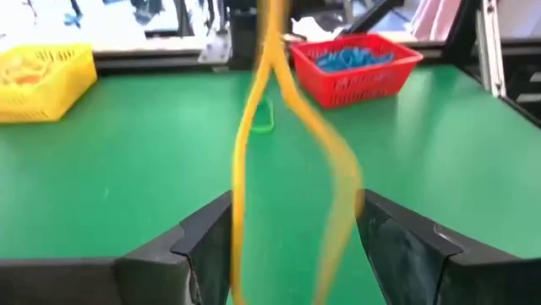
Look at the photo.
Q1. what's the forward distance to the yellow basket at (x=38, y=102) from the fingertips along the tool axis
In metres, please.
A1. approximately 0.233 m

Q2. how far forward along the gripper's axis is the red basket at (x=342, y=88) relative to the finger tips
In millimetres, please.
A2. approximately 255 mm

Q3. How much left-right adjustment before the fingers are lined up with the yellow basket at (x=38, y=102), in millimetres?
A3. 296 mm to the left

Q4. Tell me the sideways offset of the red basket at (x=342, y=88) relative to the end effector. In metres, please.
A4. 0.076 m to the right

